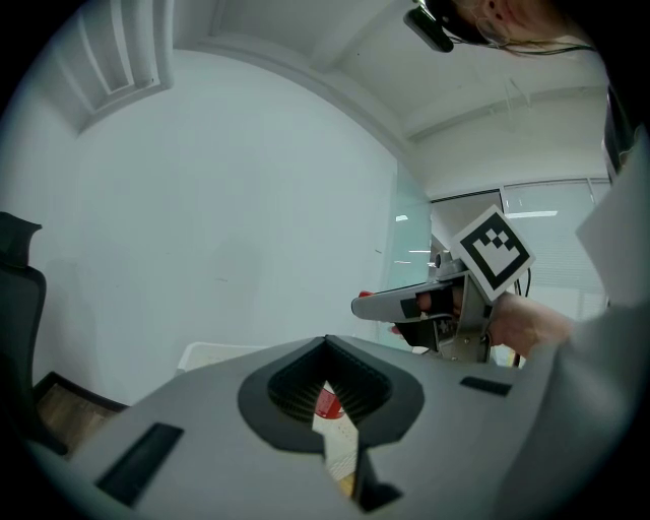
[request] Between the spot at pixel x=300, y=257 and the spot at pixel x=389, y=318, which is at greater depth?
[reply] spot at pixel x=300, y=257
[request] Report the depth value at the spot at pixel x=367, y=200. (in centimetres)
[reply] 115.3
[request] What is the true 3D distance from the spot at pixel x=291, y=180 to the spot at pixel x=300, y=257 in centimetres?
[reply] 45.2
